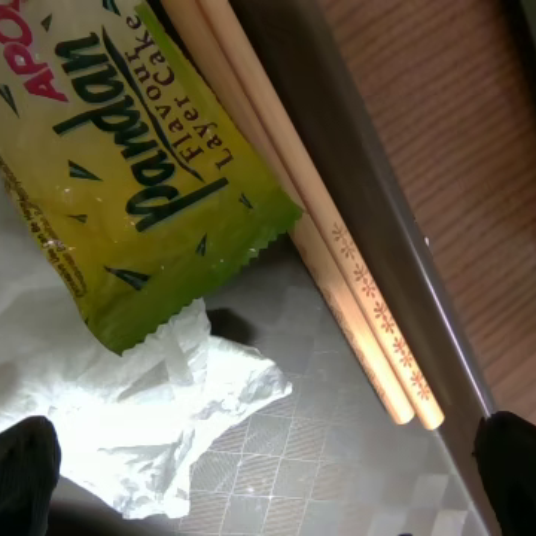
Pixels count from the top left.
The crumpled tissue located at (133, 417) lies, in relation to the chopsticks located at (341, 283), on the left side of it in the image.
The photo shows the chopsticks located at (341, 283), relative to the snack wrapper located at (101, 164), on the right.
Gripper direction (vertical, image) to get away from the snack wrapper located at (101, 164): down.
Along the image's vertical axis, the chopsticks located at (341, 283) is displaced from the snack wrapper located at (101, 164) in this direction: down.
In image terms, the vertical direction the crumpled tissue located at (133, 417) must move to reach the snack wrapper located at (101, 164) is up.
